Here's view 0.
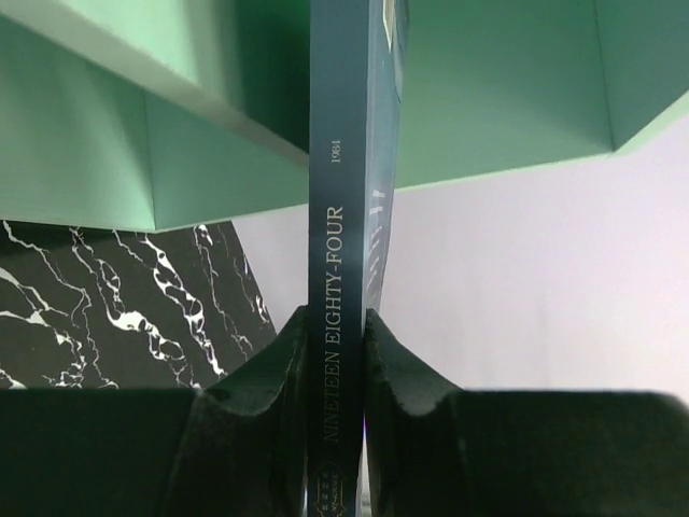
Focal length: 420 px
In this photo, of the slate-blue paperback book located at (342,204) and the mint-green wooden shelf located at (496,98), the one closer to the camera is the slate-blue paperback book.
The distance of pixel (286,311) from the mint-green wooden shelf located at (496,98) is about 37 centimeters.
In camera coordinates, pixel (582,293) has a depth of 46 centimeters.
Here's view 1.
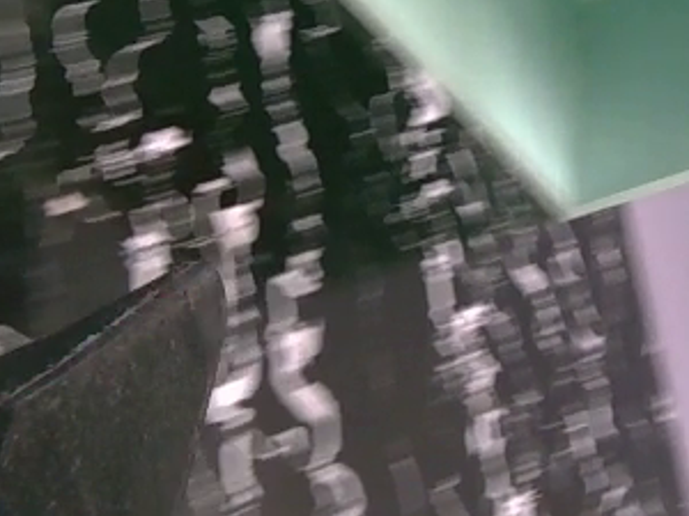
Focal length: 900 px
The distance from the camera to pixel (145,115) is 39 centimeters.
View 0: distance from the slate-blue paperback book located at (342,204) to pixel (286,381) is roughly 4 centimeters
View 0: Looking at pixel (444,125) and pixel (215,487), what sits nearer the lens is pixel (215,487).
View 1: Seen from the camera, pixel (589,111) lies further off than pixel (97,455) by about 55 centimeters.
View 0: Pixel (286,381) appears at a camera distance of 8 centimeters.
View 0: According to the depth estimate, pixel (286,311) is 54 centimeters from the camera.
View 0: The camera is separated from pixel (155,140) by 33 centimeters.
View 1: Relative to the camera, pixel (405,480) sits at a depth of 45 centimeters.
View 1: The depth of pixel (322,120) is 47 centimeters.
